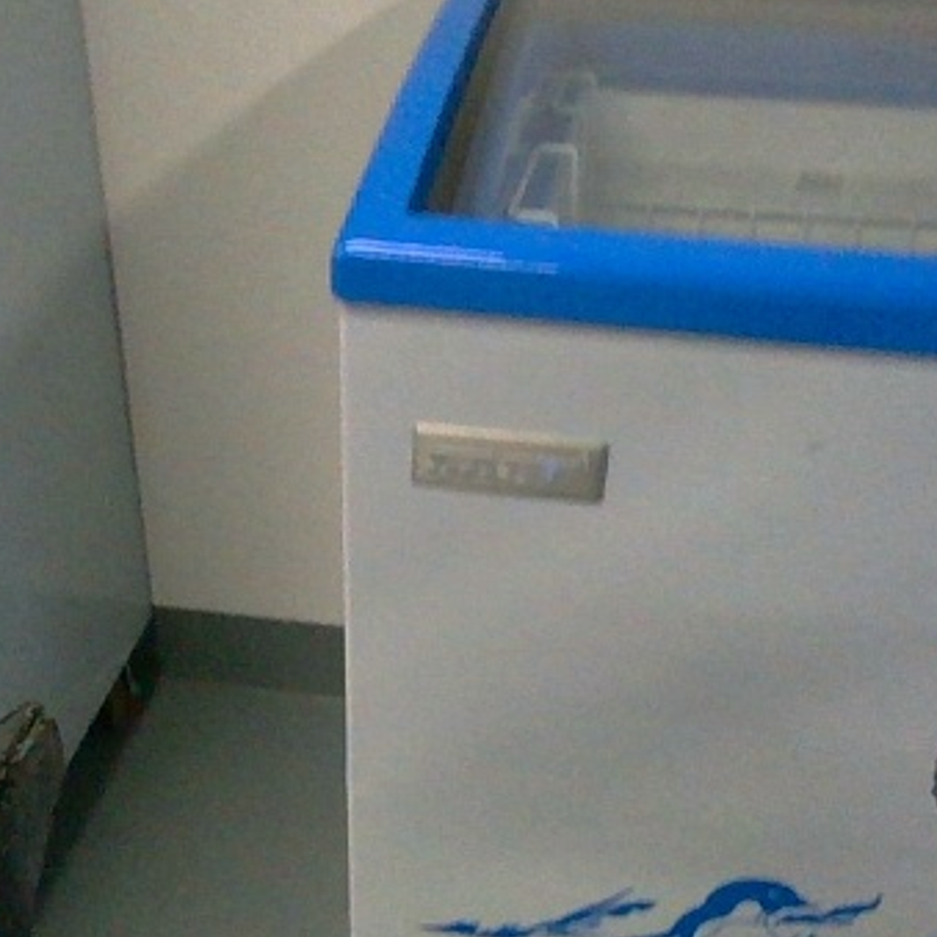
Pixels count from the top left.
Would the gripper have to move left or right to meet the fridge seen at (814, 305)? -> Right
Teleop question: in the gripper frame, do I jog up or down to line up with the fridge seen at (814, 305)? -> Down
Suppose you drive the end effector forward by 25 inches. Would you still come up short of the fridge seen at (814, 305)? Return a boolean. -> False
